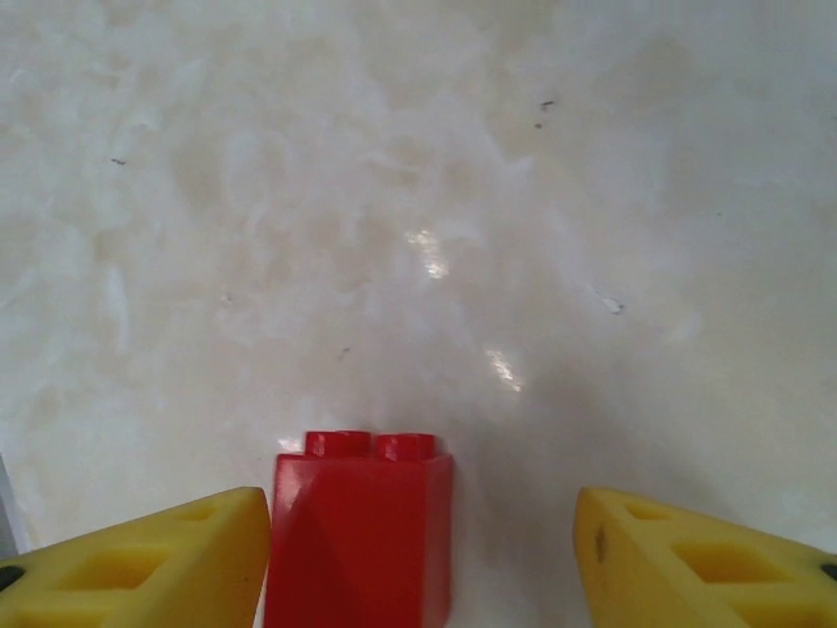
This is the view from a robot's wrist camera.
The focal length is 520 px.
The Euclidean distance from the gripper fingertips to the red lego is 1.2 cm.
